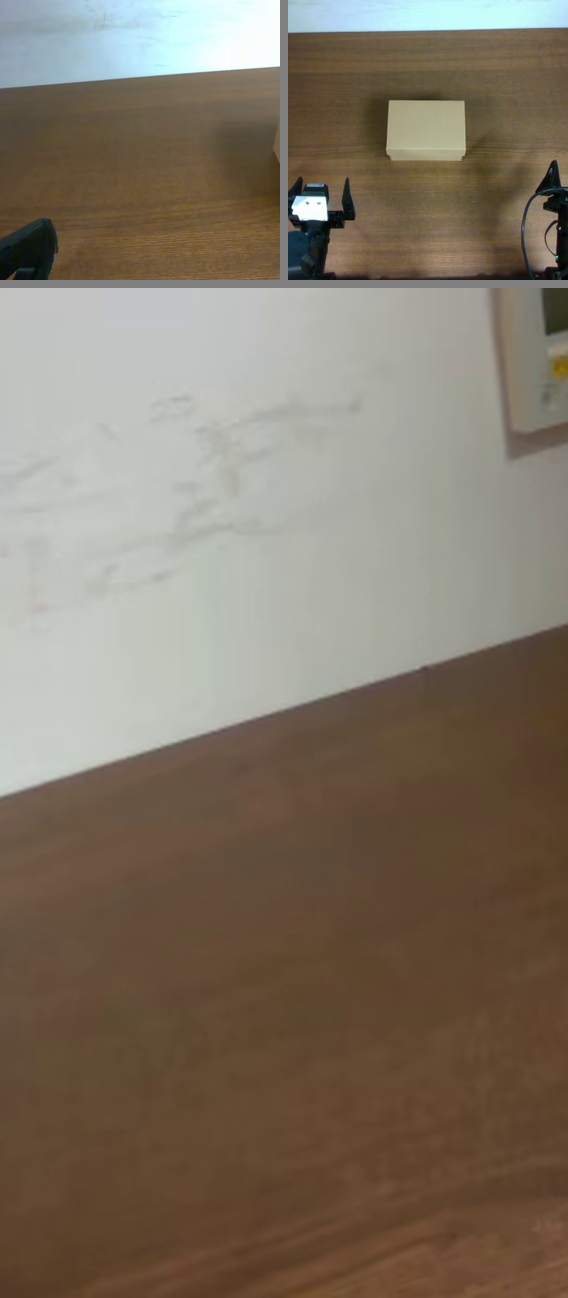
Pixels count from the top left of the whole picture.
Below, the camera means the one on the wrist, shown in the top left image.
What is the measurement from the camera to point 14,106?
0.584m

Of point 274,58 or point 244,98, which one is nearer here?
point 244,98

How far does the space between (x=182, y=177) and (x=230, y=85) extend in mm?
282

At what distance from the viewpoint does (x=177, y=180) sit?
32.9 centimetres

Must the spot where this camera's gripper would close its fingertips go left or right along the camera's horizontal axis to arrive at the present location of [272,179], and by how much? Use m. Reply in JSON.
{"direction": "right", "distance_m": 0.153}

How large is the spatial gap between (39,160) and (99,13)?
0.333 metres

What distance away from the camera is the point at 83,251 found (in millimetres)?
273

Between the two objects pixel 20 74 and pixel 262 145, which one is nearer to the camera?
pixel 262 145

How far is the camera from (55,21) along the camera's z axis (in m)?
0.571

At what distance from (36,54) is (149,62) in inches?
10.05

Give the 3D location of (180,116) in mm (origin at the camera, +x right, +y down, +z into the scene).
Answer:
(73, -43, 453)

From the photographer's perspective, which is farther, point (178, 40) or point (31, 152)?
point (178, 40)

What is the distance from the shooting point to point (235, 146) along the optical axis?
36.1cm

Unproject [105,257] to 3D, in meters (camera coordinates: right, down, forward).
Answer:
(-0.034, 0.118, 0.263)

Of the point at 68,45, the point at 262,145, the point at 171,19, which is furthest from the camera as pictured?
the point at 68,45

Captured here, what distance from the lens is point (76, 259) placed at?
0.879ft

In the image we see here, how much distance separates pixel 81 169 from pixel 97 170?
0.025 metres

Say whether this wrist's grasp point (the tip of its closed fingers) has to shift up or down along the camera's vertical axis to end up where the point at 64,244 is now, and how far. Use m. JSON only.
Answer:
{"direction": "down", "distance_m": 0.077}

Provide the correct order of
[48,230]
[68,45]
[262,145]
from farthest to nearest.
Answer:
[68,45] > [262,145] > [48,230]

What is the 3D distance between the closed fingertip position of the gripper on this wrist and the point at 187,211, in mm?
202

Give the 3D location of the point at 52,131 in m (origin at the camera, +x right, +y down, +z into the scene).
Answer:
(-0.151, -0.014, 0.476)

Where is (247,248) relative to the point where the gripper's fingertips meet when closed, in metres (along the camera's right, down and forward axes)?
(0.092, 0.075, 0.143)

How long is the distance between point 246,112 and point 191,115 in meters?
0.098

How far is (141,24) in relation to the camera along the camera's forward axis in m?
0.551

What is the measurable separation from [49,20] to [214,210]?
521mm

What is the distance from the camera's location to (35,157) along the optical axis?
423 mm

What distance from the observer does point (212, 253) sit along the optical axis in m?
0.240
